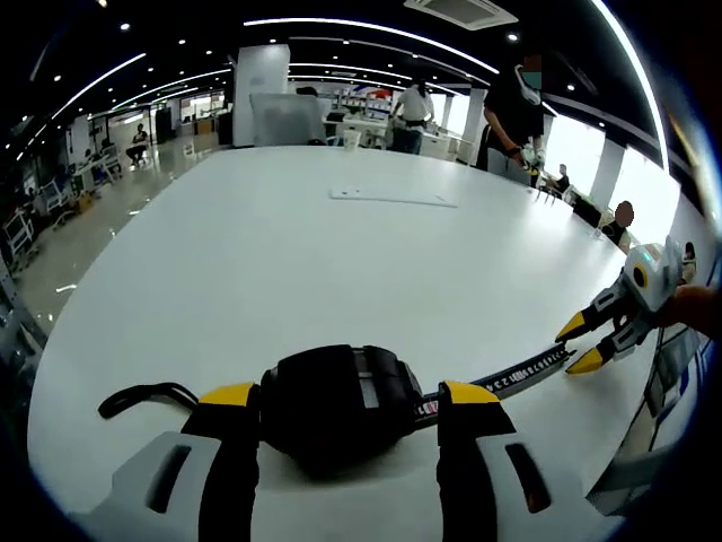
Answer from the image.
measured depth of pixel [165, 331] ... 18.2cm
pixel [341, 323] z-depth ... 22.5cm
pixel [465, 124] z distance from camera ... 477.3cm
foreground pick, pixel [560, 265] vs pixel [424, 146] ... pixel [560, 265]
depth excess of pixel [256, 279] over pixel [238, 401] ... 17.4cm
